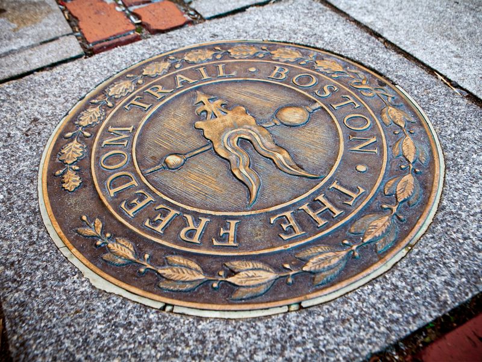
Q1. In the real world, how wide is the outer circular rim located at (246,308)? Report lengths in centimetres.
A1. about 41.7 cm

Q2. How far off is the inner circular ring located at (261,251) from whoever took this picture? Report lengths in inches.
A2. about 24.5 in

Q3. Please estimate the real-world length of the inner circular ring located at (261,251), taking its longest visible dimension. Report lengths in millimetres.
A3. about 325 mm

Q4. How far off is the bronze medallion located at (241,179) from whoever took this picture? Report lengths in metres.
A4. about 0.682 m

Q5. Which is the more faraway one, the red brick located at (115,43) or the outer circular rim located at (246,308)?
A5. the red brick

